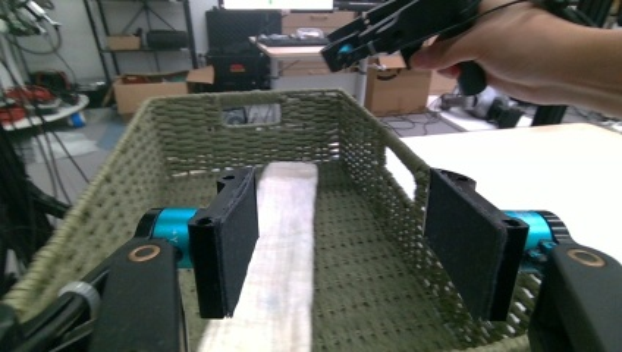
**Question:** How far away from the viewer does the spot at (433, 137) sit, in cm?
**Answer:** 62.7 cm

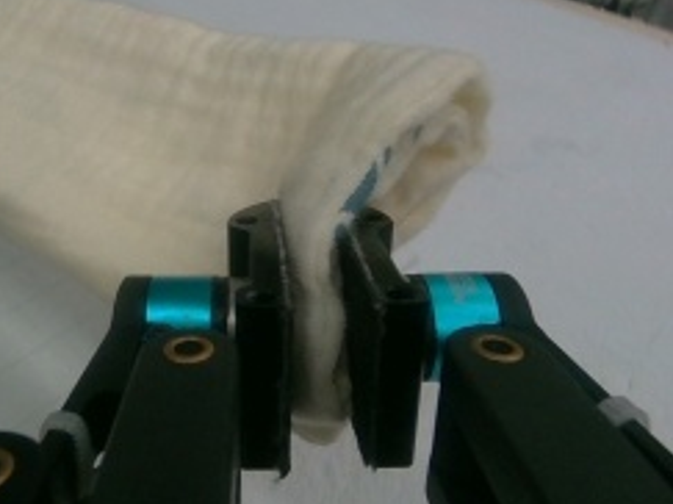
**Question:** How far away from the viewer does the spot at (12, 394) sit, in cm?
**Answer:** 16.6 cm

